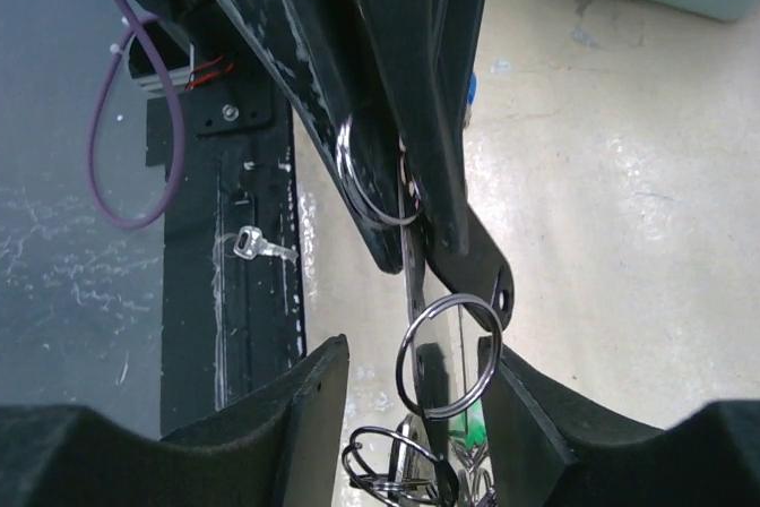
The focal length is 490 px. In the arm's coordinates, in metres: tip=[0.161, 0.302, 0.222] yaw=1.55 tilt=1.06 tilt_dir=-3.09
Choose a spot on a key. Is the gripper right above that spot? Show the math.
Key: pixel (252, 247)
Spot straight below the gripper: (453, 349)
Error right in the image ≈ -0.158 m
Error up in the image ≈ 0.080 m
Image right, in the arm's axes = (cos(yaw), sin(yaw)) = (cos(1.55), sin(1.55)) = (0.021, 1.000)
Image up, in the arm's axes = (-sin(yaw), cos(yaw)) = (-1.000, 0.021)
Move = error right × image right + error up × image up = -0.158 × (0.021, 1.000) + 0.080 × (-1.000, 0.021) = (-0.083, -0.156) m
Goal = tip + move = (0.161, 0.302) + (-0.083, -0.156) = (0.078, 0.146) m
Distance to move = √((-0.083)² + (-0.156)²) = 0.177 m
Lined up (within 0.02 m)? 0.177 ≥ 0.02, so no
